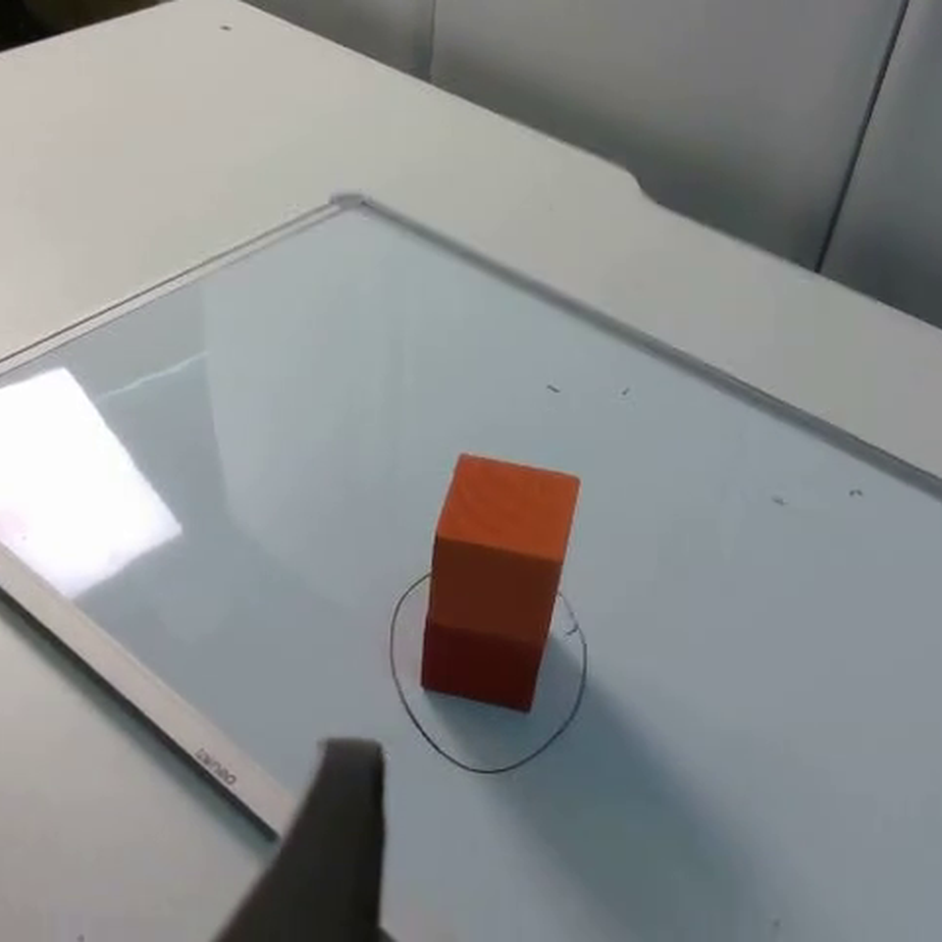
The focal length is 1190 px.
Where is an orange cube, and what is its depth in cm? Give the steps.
Location: (505, 540)
Opposite edges: (431, 569), (556, 595)
Apparent size = √((556 − 431)² + (595 − 569)²) = 128 px
True size ≈ 4.8 cm
Distance = focal length × true size / apparent size = 1190 × 4.8 / 128 = 44.6 cm
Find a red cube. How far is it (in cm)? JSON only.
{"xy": [481, 658], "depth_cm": 49.4}
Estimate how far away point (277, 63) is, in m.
1.023
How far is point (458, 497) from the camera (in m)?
0.463
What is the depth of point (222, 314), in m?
0.732
